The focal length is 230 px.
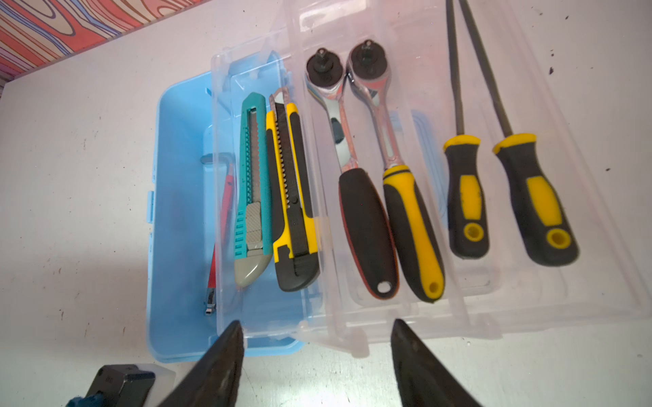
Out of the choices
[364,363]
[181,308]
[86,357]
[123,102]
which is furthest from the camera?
[123,102]

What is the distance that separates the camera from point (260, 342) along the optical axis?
171 millimetres

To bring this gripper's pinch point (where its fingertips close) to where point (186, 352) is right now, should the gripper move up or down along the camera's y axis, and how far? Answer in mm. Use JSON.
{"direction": "down", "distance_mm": 68}

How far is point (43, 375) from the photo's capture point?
12.45 inches

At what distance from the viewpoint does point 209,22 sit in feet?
1.253

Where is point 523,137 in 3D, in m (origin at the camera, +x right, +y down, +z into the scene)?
(0.106, -0.031, 0.115)

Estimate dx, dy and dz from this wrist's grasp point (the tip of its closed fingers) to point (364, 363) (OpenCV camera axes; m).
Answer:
(0.050, 0.092, 0.121)

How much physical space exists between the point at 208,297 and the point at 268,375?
102 mm

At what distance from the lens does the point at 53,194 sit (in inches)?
15.57

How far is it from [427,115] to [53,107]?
2.237 ft

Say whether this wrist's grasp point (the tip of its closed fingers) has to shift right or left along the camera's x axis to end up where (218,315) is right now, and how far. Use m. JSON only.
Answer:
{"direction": "left", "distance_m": 0.065}

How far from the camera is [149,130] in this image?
364mm

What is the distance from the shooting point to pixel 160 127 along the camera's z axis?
255mm

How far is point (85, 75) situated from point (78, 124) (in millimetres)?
107

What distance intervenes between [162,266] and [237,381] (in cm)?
18.4

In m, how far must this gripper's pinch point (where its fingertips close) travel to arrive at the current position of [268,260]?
0.083

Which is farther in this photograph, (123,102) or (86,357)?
(123,102)

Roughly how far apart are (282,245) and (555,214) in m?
0.149

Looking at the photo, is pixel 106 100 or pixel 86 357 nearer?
pixel 86 357

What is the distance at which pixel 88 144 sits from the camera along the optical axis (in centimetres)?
39.9

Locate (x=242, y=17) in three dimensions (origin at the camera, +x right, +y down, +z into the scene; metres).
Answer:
(-0.111, -0.277, 0.362)

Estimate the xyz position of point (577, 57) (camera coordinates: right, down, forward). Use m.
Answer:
(0.258, -0.133, 0.222)

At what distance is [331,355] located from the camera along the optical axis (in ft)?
0.735

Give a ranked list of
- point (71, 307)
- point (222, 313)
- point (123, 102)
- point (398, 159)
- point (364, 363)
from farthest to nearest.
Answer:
point (123, 102) > point (71, 307) > point (364, 363) > point (222, 313) > point (398, 159)

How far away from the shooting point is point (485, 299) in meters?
0.200

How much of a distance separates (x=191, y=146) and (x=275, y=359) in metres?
0.259
